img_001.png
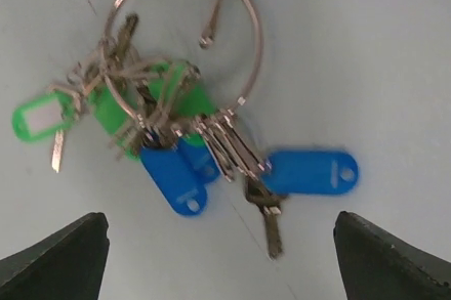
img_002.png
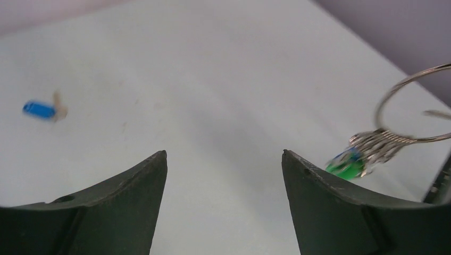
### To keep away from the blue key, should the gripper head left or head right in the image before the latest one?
left

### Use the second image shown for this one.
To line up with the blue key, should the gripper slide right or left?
left

